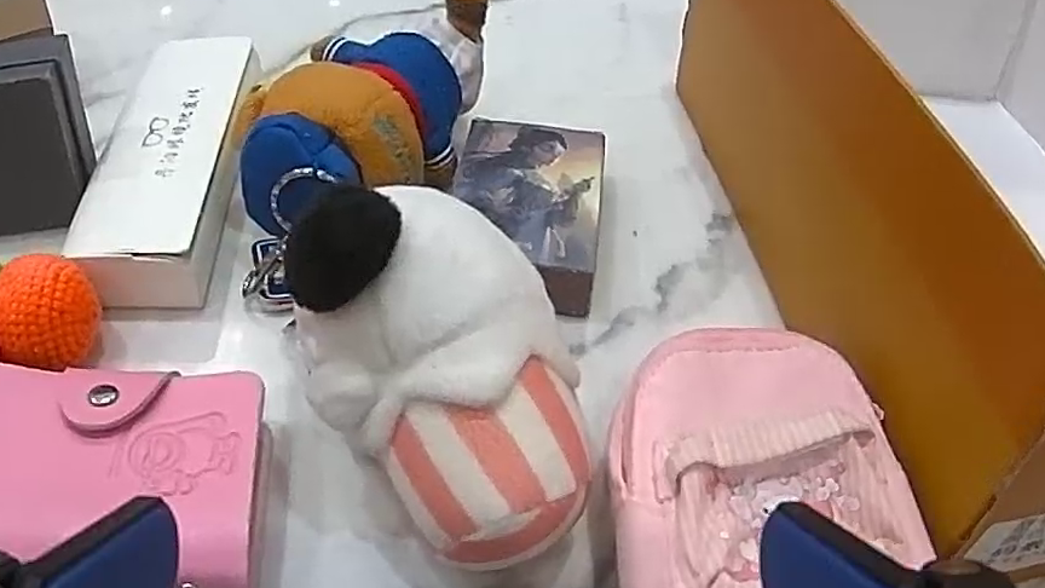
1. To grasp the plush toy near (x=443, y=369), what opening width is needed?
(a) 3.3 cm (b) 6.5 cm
b
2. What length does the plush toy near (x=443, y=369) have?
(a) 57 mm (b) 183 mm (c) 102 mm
c
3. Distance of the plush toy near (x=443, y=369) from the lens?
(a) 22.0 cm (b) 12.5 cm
a
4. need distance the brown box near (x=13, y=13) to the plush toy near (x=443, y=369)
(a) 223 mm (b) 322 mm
b
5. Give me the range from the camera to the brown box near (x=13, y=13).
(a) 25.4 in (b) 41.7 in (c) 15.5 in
c
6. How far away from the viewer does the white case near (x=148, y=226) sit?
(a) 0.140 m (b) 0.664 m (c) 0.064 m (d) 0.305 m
d
